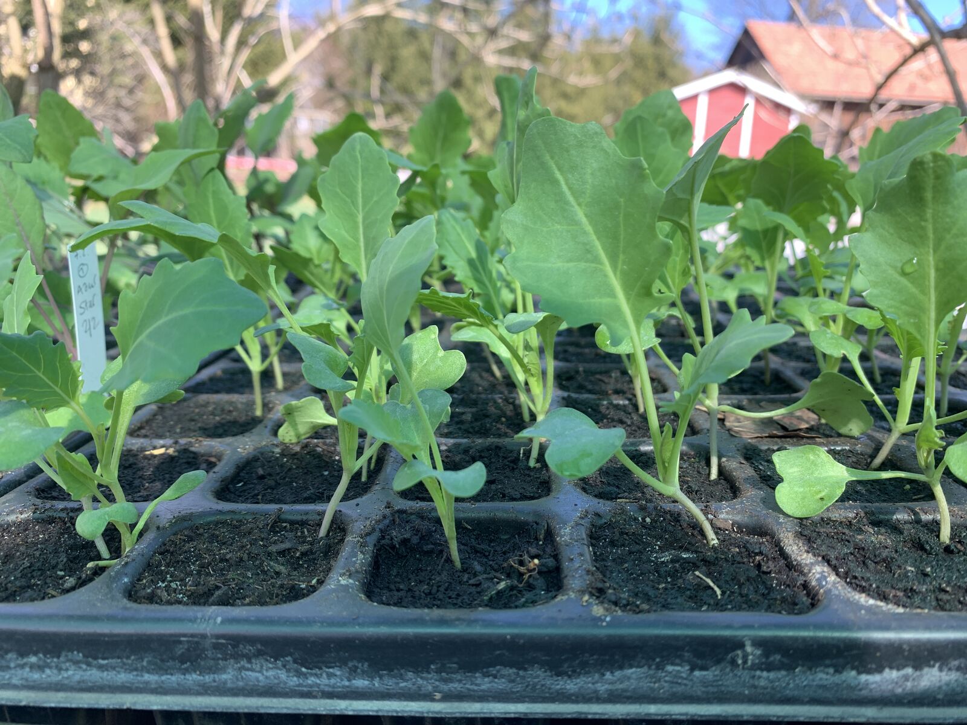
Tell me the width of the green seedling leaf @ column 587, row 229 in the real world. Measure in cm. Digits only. 3.6
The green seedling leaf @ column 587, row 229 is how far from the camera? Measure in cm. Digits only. 20.1
